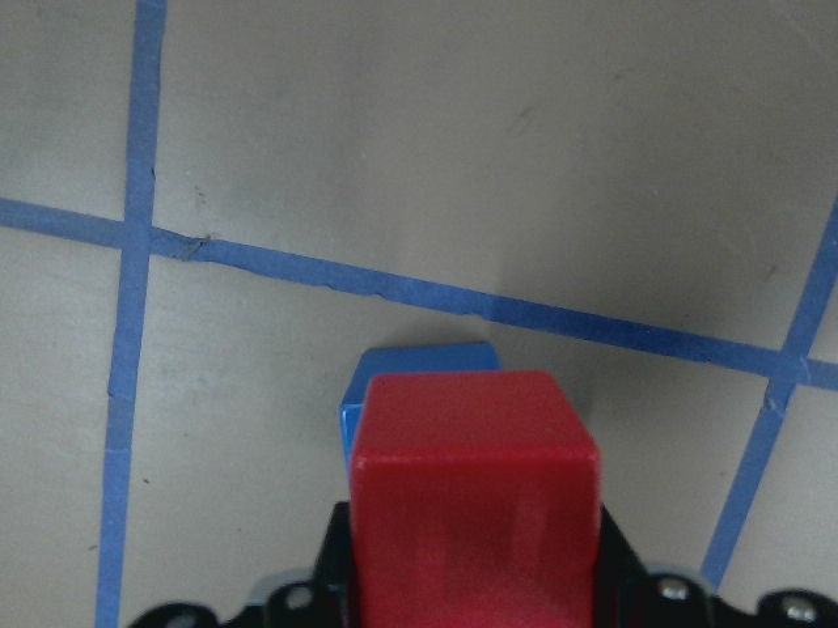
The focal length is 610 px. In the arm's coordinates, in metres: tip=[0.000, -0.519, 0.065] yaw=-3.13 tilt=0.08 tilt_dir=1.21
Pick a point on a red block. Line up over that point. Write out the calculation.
Red block: at (475, 503)
Where the gripper would land: (466, 533)
Offset right in the picture ~ 0.000 m
Offset up in the picture ~ 0.027 m
Picture right, in the arm's axes = (cos(yaw), sin(yaw)) = (cos(-3.13), sin(-3.13)) = (-1.000, -0.012)
Picture up, in the arm's axes = (-sin(yaw), cos(yaw)) = (0.012, -1.000)
Move = offset right * picture right + offset up * picture up = 0.000 * (-1.000, -0.012) + 0.027 * (0.012, -1.000) = (0.000, -0.027) m
New position = tip + move = (0.000, -0.519) + (0.000, -0.027) = (0.000, -0.546) m
Length of the move = sqrt(0.000**2 + (-0.027)**2) = 0.027 m
Lined up before moving (within 0.02 m)? 0.027 >= 0.02, so no
